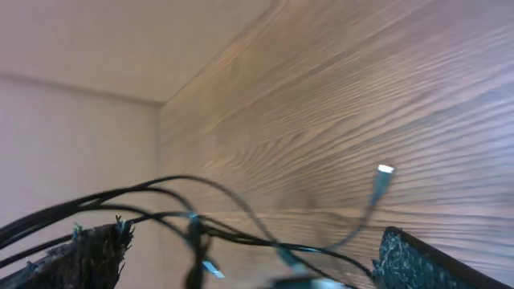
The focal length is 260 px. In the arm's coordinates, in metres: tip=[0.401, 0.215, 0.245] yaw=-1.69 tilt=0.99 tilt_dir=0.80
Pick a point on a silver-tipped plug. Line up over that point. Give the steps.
Silver-tipped plug: at (384, 170)
Going straight down, the gripper lands at: (455, 195)
Error right in the picture ≈ -0.068 m
Error up in the picture ≈ 0.024 m
Picture right, in the arm's axes = (cos(yaw), sin(yaw)) = (cos(-1.69), sin(-1.69)) = (-0.119, -0.993)
Picture up, in the arm's axes = (-sin(yaw), cos(yaw)) = (0.993, -0.119)
Move = error right × picture right + error up × picture up = -0.068 × (-0.119, -0.993) + 0.024 × (0.993, -0.119) = (0.032, 0.065) m
Goal = tip + move = (0.401, 0.215) + (0.032, 0.065) = (0.433, 0.280) m
Distance to move = √(0.032² + 0.065²) = 0.072 m
Already lined up (within 0.02 m)? 0.072 ≥ 0.02, so no
